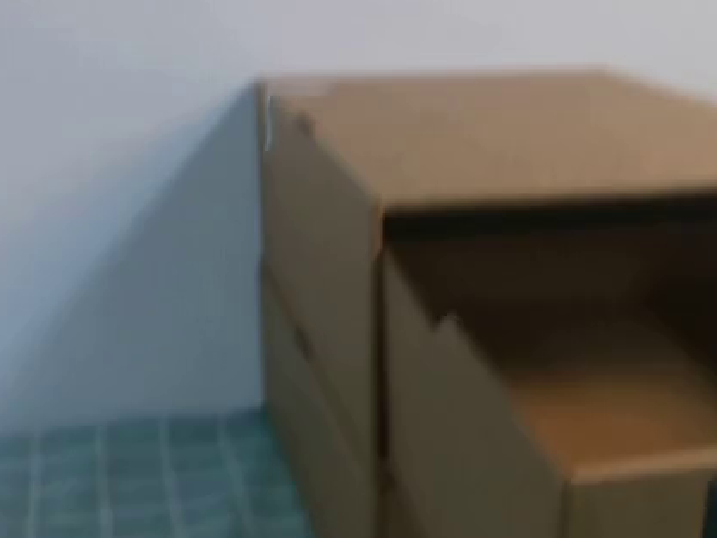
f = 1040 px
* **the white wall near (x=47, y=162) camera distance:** 616 mm
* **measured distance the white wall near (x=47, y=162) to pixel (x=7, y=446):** 183 mm
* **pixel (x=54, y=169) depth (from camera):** 619 mm
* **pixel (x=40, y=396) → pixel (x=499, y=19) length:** 366 mm
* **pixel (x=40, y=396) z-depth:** 659 mm
